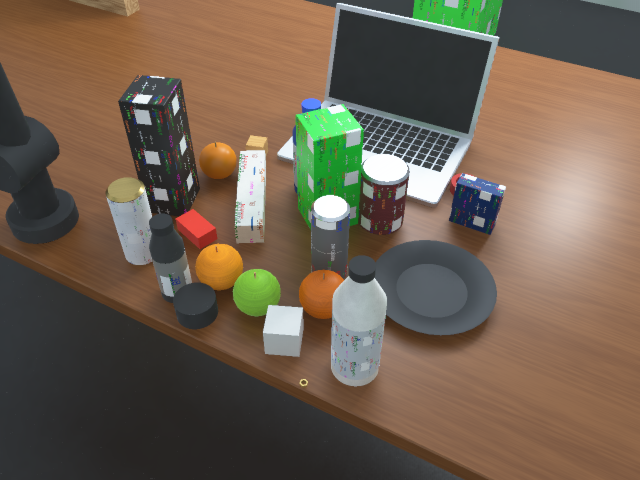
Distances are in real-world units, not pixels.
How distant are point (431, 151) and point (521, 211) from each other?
0.199 m

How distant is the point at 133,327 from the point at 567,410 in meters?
1.524

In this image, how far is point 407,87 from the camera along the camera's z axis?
45.55 inches

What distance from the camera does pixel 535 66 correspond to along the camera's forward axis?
4.480ft

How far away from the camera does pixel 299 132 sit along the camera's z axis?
90.2 centimetres

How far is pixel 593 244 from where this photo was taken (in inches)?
38.16

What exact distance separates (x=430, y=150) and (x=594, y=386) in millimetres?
508

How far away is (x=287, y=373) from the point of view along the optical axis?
31.45 inches

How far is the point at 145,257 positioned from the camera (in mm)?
920

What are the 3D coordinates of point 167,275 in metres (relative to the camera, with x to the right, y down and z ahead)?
(-0.208, 0.048, 0.840)

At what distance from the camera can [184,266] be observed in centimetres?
84.7

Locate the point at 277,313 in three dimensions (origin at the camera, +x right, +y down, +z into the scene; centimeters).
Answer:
(-5.6, 9.7, 81.0)

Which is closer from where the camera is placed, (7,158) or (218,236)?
(7,158)

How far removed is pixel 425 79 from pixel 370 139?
14.9 centimetres

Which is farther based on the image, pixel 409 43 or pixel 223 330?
pixel 409 43

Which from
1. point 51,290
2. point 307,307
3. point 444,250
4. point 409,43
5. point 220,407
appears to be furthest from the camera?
point 51,290

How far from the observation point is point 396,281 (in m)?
0.907
